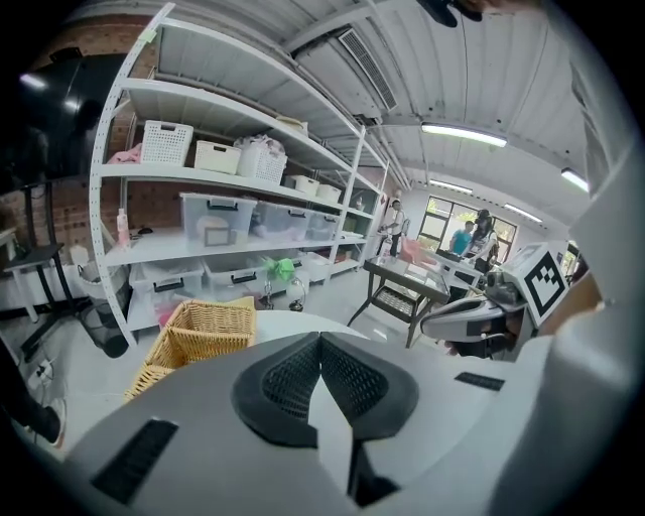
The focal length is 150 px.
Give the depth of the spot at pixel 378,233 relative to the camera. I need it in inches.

It's about 128.7 inches away.

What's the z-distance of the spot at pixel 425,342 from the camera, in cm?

Its depth is about 126.2 centimetres.

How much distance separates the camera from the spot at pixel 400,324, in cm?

I'd say 155.1 centimetres.

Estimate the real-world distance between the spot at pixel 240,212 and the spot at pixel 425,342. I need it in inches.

77.5 inches

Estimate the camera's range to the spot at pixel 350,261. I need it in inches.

The depth is 104.2 inches.

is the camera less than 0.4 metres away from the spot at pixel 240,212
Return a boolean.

False

